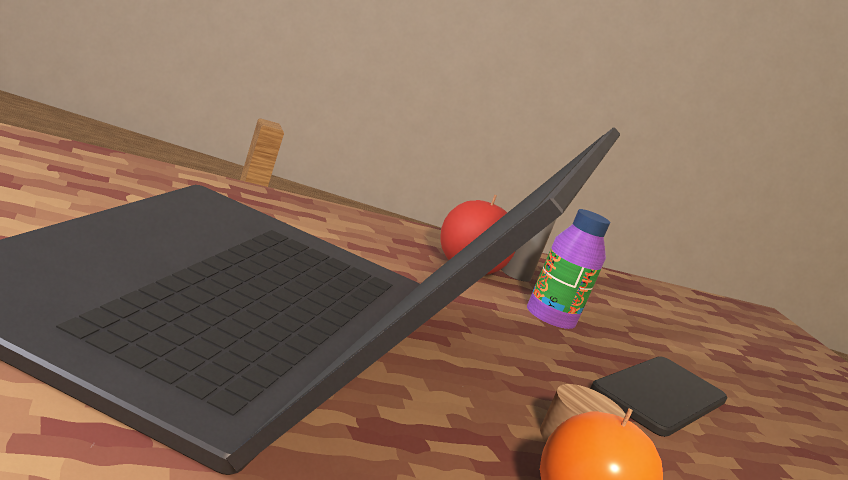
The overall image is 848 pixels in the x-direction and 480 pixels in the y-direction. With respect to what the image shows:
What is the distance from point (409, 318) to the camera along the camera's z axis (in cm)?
37.9

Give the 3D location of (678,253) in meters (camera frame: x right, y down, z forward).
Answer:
(1.205, 0.064, 4.157)

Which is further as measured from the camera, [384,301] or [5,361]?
[384,301]

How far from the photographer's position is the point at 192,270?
0.60m

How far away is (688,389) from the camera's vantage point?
0.72 metres

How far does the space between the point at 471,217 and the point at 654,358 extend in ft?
0.67

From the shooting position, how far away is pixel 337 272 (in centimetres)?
68.4

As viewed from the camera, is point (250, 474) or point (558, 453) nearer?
point (250, 474)

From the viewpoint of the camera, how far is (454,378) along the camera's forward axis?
0.61m

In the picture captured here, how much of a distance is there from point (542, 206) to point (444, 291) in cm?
5.6

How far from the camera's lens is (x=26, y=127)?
10.993 ft

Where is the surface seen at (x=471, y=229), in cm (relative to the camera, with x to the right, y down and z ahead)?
(4.3, -1.0, 79.6)

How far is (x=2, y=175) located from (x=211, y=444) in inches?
14.08

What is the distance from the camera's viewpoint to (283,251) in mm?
686

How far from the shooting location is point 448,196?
13.032 feet

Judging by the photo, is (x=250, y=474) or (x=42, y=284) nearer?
(x=250, y=474)

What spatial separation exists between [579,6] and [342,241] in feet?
10.45
